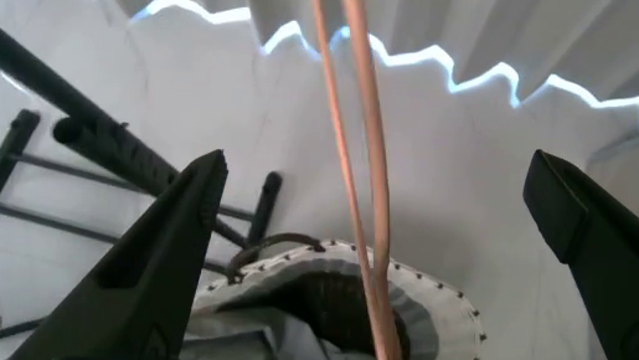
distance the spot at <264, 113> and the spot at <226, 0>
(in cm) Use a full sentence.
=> The direct distance between the spot at <264, 113> and the spot at <226, 0> works out to 35.5 cm.
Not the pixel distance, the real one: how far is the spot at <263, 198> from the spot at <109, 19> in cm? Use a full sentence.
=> The segment joining the spot at <263, 198> and the spot at <109, 19> has a length of 77.1 cm.
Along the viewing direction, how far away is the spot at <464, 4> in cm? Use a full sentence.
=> From the lens, the spot at <464, 4> is about 93.8 cm away.
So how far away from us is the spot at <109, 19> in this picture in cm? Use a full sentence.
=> The spot at <109, 19> appears at a camera distance of 127.6 cm.
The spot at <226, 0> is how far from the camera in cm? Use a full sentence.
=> The estimated depth of the spot at <226, 0> from the camera is 118.8 cm.
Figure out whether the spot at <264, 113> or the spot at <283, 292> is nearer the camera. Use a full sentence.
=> Of the spot at <283, 292> and the spot at <264, 113>, the camera is closer to the spot at <283, 292>.
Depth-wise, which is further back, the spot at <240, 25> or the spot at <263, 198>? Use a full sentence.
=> Ranking the spot at <240, 25> and the spot at <263, 198> by depth, the farther comes out as the spot at <240, 25>.
